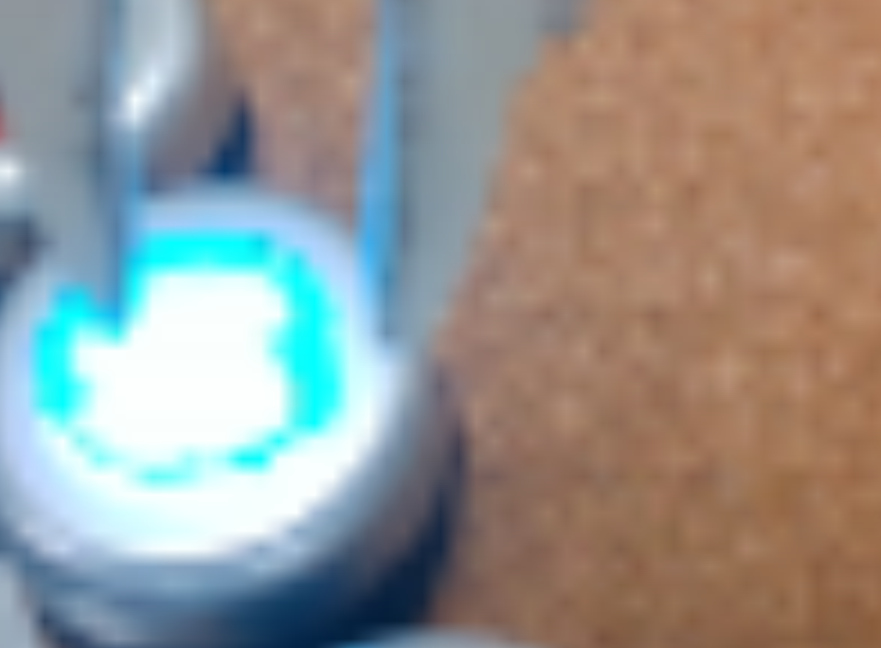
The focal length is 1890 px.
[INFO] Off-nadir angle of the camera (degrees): 32°
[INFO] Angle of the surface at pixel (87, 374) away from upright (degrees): 76°
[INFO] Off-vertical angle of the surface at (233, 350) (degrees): 76°
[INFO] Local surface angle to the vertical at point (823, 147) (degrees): 90°
